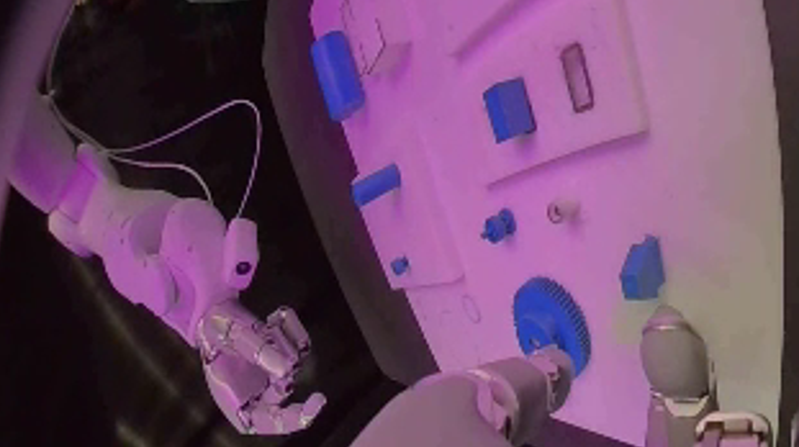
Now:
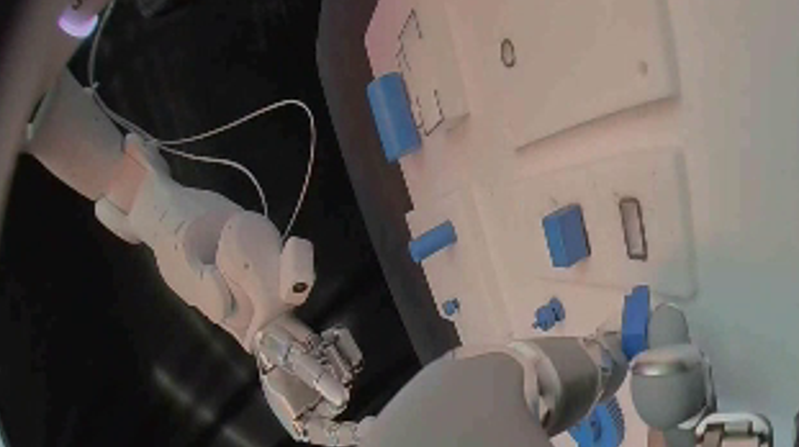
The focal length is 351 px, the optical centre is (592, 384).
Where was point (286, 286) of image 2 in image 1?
[229, 267]
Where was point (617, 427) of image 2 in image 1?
[583, 342]
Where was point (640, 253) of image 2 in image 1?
[587, 102]
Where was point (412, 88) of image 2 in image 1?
[355, 37]
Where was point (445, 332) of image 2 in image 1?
[399, 314]
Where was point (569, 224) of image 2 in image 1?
[511, 97]
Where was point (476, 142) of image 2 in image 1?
[418, 68]
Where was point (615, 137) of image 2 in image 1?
out of view
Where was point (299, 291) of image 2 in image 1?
[242, 272]
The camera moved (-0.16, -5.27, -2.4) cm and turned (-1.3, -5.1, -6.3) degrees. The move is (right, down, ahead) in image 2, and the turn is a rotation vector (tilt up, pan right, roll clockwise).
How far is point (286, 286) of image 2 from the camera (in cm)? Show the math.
Match in image 1: (229, 267)
Lens distortion: too large to triangulate
Depth ≈ 26.7 cm
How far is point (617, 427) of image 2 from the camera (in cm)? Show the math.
Match in image 1: (583, 342)
Lens distortion: too large to triangulate
Depth ≈ 24.8 cm
